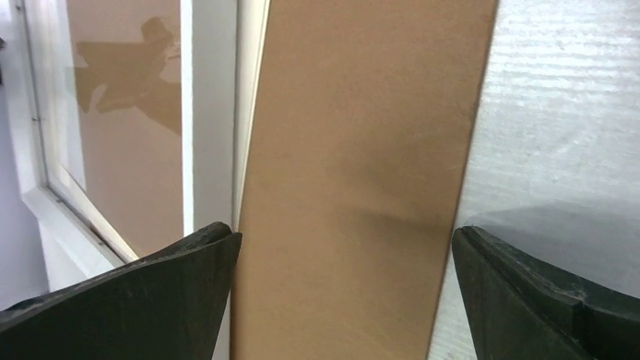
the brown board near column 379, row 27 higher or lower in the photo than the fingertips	higher
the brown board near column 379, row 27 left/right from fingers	right: 14 millimeters
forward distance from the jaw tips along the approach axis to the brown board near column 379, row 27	67 millimeters
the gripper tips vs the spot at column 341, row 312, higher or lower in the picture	higher
